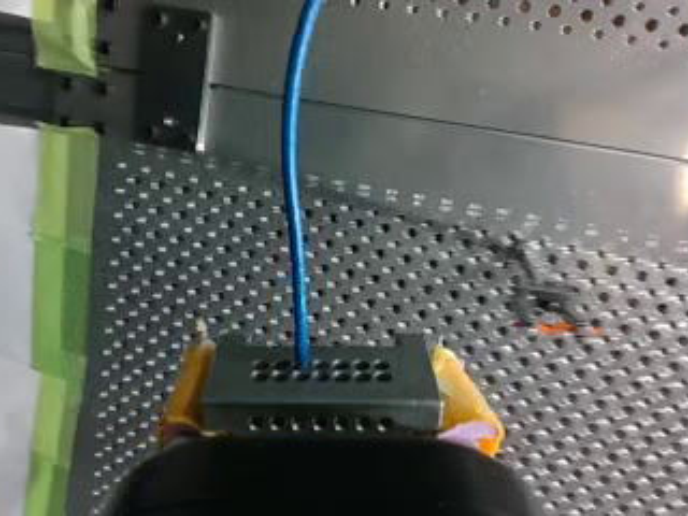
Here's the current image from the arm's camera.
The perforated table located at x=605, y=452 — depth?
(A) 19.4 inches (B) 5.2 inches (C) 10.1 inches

A

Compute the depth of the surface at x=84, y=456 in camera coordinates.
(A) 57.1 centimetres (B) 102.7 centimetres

A

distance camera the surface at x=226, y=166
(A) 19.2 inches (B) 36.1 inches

A

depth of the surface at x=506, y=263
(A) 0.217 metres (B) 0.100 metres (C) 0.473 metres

C

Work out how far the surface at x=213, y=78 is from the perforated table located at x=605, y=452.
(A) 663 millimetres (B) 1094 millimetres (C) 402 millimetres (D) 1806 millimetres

C

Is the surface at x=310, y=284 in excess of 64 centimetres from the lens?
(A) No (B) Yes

A

